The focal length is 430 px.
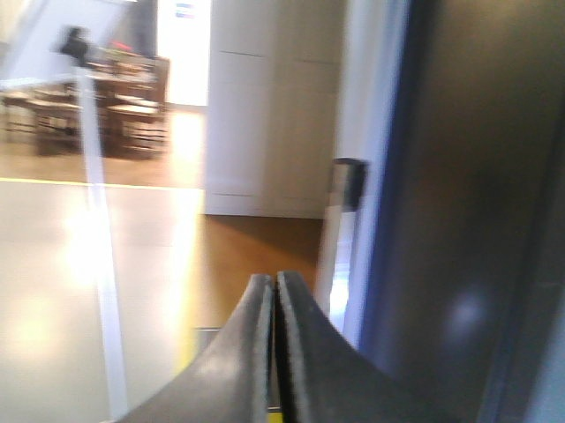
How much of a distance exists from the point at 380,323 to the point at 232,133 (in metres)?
1.83

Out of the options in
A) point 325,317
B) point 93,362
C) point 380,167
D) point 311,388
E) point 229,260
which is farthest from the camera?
point 229,260

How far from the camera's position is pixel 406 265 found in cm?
99.9

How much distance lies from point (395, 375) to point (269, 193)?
1.92 m

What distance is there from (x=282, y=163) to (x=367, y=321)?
1729 mm

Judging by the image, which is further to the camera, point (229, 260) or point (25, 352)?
point (229, 260)

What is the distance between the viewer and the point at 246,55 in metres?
2.57

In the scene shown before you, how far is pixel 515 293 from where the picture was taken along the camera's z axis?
2.212 feet

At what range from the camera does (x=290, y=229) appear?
2.76m

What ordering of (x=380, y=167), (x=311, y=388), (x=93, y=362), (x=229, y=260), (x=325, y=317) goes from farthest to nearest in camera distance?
(x=229, y=260) > (x=93, y=362) > (x=380, y=167) > (x=325, y=317) > (x=311, y=388)

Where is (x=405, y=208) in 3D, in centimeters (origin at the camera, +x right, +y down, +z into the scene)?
(32.0, 3.9, 104.0)

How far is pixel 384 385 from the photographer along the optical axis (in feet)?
0.22

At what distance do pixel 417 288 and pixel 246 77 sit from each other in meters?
1.94

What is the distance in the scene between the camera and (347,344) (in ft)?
0.27

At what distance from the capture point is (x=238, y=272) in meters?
2.22

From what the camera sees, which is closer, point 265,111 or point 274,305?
point 274,305

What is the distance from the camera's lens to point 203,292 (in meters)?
2.03

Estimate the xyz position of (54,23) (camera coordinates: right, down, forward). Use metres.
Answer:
(-0.353, -0.275, 0.712)

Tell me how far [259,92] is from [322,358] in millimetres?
2661

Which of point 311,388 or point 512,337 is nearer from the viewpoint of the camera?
point 311,388

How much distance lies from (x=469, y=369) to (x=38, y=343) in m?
1.45

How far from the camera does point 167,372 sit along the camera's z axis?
4.958 ft

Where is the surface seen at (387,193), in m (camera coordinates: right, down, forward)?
(0.294, 0.004, 1.108)
